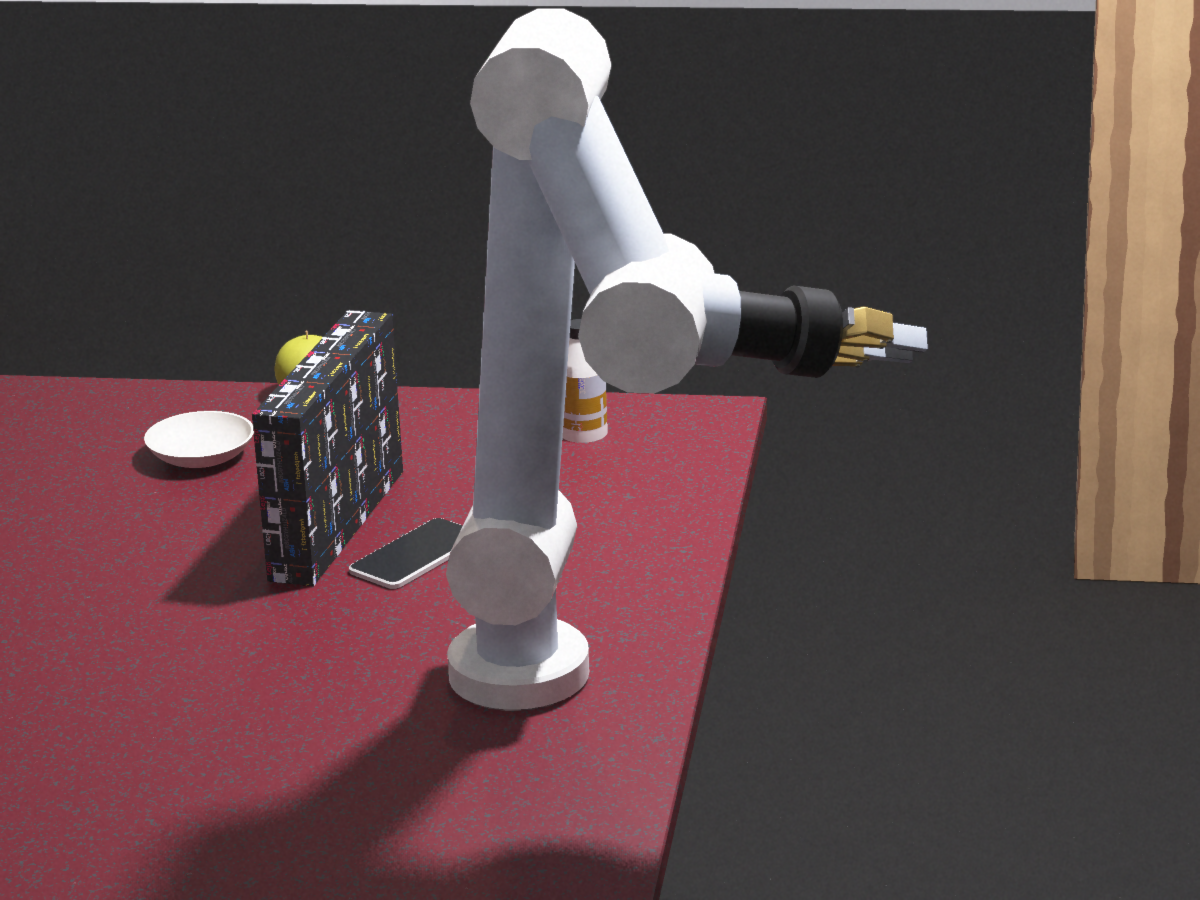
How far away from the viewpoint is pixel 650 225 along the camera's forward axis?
2.563 m

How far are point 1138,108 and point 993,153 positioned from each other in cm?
223.6

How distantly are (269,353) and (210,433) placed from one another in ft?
7.680

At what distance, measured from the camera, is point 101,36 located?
7710 millimetres

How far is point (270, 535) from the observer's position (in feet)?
10.079

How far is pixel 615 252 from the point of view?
2543 mm

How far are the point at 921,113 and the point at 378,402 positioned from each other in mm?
3899

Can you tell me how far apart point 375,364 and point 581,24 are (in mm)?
681

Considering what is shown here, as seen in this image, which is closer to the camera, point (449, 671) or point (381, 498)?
point (449, 671)

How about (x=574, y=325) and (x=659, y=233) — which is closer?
(x=659, y=233)

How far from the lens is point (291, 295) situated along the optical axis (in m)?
6.019

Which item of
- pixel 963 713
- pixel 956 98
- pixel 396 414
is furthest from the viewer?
pixel 956 98

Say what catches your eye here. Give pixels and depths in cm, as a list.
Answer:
- bottle (583, 396): 336.1 cm
- box (328, 447): 309.0 cm

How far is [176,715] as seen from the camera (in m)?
2.851

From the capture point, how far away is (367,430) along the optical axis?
320.2 centimetres

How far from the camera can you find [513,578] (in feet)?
9.127

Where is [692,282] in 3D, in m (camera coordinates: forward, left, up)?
(2.544, -0.081, 0.146)

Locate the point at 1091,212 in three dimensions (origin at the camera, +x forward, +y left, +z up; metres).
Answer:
(4.504, -0.758, 0.366)
